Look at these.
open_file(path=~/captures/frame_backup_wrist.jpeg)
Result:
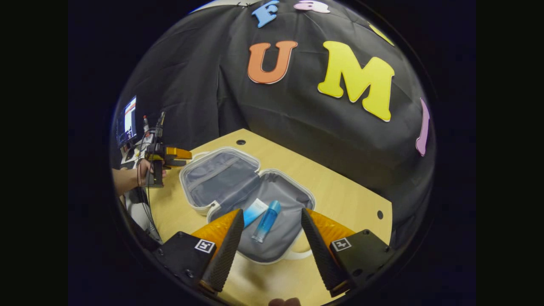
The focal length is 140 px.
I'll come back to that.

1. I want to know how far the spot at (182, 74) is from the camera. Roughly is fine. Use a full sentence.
Measured from the camera, the spot at (182, 74) is 52 centimetres away.
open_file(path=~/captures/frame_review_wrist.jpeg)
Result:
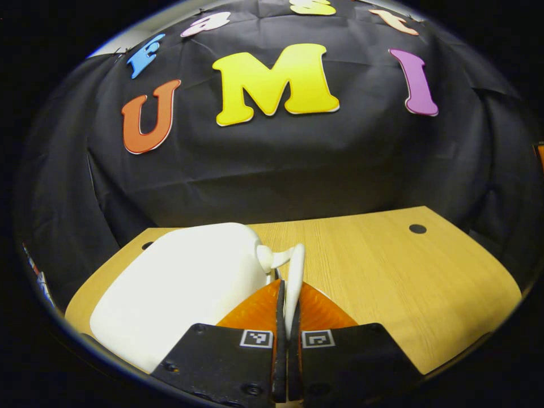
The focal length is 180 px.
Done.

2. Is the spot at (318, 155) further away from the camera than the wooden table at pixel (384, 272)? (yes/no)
yes
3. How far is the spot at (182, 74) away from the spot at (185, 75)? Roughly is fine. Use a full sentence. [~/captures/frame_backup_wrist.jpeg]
Taking depth into account, the spot at (182, 74) and the spot at (185, 75) are 3 centimetres apart.
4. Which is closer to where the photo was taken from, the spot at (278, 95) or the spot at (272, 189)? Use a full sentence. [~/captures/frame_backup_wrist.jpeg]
Measured from the camera, the closer of the spot at (278, 95) and the spot at (272, 189) is the spot at (272, 189).
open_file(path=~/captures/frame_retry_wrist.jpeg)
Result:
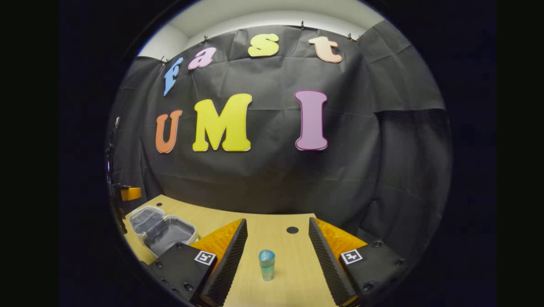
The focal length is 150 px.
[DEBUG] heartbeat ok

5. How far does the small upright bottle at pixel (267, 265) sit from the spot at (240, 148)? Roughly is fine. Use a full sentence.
A string stretched from the spot at (240, 148) to the small upright bottle at pixel (267, 265) would measure 59 centimetres.
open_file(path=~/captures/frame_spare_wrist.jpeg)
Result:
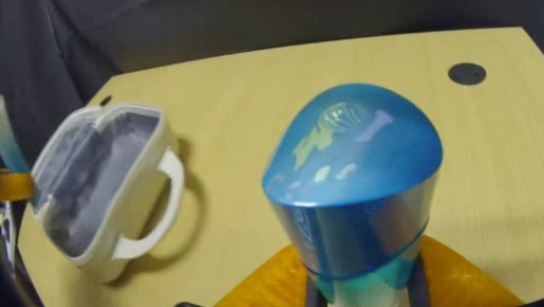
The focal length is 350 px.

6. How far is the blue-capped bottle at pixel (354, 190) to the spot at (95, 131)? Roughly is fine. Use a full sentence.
distance from the blue-capped bottle at pixel (354, 190) to the spot at (95, 131) is roughly 48 centimetres
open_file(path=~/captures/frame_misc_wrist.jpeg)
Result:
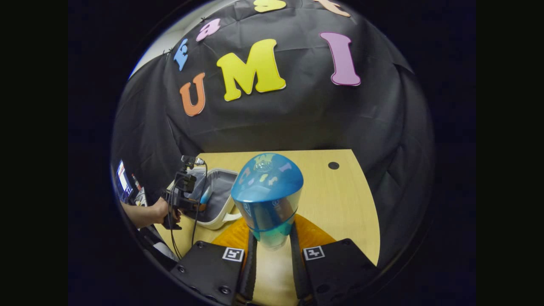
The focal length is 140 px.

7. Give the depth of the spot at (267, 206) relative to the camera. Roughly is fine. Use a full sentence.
Judging by eye, the spot at (267, 206) is 7 centimetres from the camera.
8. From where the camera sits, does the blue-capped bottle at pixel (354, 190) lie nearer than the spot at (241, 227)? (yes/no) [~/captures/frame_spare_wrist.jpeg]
yes
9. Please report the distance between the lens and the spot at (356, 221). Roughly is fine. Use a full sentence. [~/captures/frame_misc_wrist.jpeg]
Along the camera's viewing axis, the spot at (356, 221) is 36 centimetres out.
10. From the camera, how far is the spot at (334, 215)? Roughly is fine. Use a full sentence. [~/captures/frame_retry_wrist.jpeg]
The spot at (334, 215) lies at roughly 74 centimetres from the camera.
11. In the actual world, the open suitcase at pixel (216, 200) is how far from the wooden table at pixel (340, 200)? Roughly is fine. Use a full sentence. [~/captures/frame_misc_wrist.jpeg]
Going straight from the open suitcase at pixel (216, 200) to the wooden table at pixel (340, 200) covers 49 centimetres.
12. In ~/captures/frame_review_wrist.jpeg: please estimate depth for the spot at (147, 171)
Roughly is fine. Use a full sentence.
Relative to the camera, the spot at (147, 171) sits at a depth of 52 centimetres.
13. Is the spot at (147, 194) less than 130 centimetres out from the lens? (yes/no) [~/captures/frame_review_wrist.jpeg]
yes
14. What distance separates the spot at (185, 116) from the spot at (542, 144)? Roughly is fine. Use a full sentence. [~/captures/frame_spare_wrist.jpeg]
The spot at (185, 116) and the spot at (542, 144) are 52 centimetres apart.
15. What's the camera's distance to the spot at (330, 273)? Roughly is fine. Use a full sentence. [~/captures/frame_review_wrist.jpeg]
The depth of the spot at (330, 273) is 32 centimetres.
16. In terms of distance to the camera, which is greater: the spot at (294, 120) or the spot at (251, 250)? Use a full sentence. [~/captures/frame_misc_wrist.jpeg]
Measured from the camera, the farther of the spot at (294, 120) and the spot at (251, 250) is the spot at (294, 120).
